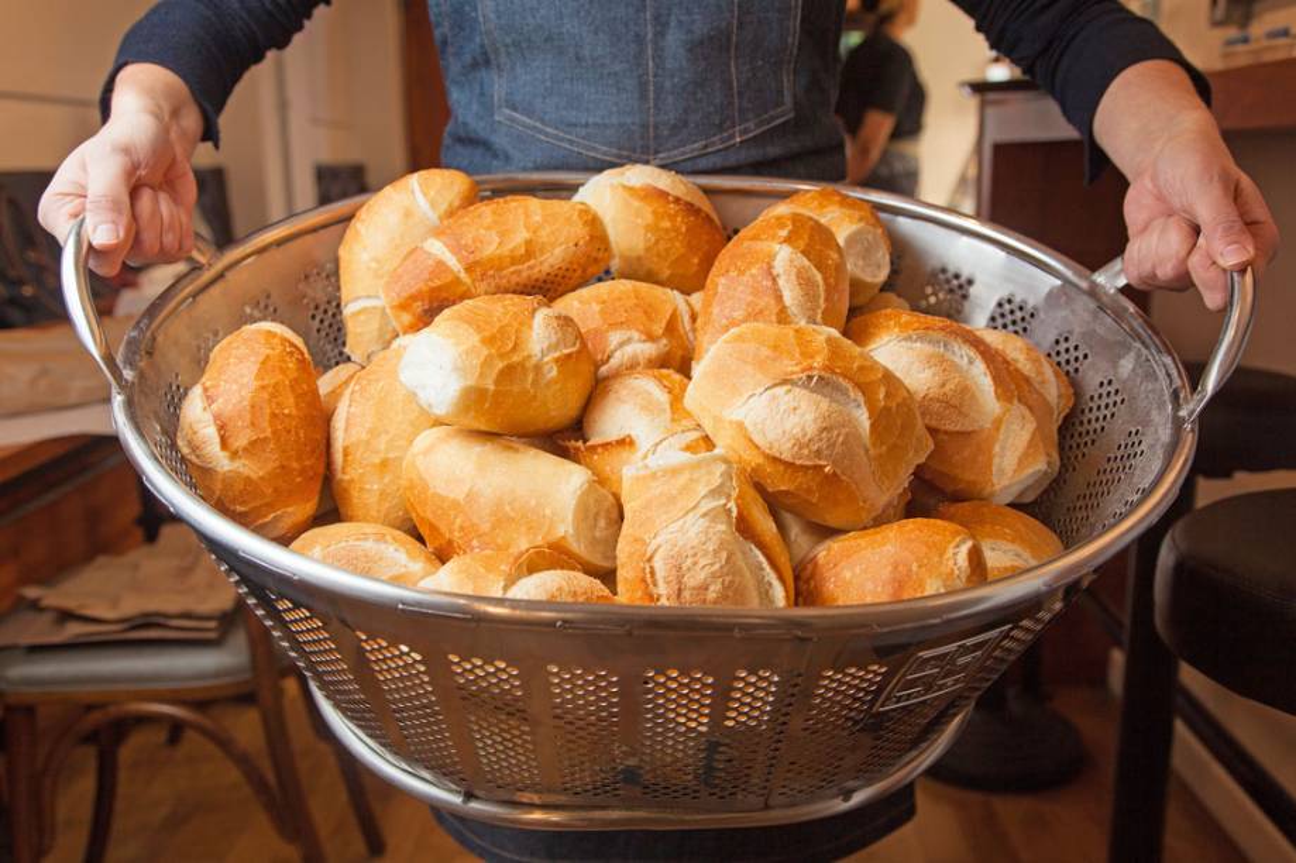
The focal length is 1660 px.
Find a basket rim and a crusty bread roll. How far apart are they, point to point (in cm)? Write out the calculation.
Basket rim: pixel (636, 612), depth ≈ 59.0 cm
Crusty bread roll: pixel (808, 420), depth ≈ 73.4 cm
Offset in the image plane ≈ 10.2 cm
Depth offset = 73.4 - 59.0 = 14.4 cm
Total distance = √(offset in the image plane² + depth offset²) = √(10.2² + 14.4²) = 17.6 cm
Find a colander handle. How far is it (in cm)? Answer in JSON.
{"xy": [86, 298], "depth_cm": 75.7}
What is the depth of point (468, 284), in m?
0.850
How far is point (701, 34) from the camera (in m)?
1.052
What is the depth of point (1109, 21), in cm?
99.5
